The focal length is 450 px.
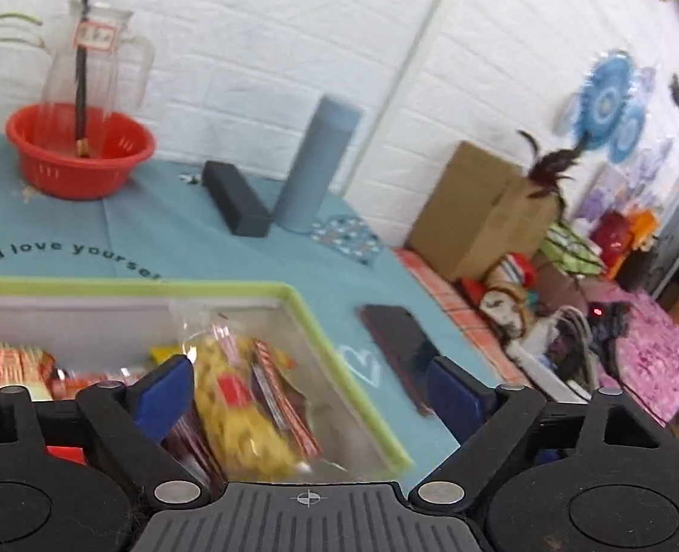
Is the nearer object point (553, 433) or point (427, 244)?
point (553, 433)

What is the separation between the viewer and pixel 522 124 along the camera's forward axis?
92.5 centimetres

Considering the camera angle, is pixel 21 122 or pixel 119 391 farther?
pixel 21 122

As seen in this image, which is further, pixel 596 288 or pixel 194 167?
pixel 596 288

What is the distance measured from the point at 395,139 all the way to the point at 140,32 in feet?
1.601

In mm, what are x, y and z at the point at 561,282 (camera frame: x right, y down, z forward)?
(487, 17, 898)

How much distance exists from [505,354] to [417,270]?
243 mm

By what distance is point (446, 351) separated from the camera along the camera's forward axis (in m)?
0.523

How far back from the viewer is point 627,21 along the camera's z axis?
856 millimetres

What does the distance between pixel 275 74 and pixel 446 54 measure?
0.325 m

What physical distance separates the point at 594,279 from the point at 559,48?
59.3 centimetres

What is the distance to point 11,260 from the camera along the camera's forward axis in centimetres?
32.8

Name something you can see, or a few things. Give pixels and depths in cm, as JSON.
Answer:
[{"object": "green cardboard box", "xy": [328, 355], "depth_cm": 29.1}]

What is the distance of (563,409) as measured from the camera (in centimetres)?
9.1

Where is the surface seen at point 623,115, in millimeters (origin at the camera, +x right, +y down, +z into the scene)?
(873, -473, 1096)

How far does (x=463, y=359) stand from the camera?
1.725 feet

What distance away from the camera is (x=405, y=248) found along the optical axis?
3.218 ft

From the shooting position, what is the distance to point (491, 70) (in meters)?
0.786
